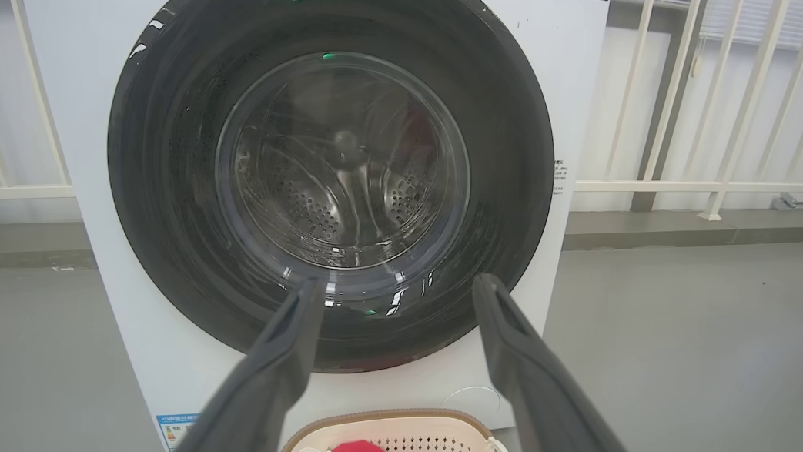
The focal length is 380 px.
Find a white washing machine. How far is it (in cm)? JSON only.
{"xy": [320, 105], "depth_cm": 43.5}
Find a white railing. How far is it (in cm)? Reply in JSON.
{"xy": [8, 189], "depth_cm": 120.6}
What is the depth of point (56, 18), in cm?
34.1
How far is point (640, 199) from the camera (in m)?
1.811
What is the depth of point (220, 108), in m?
0.397
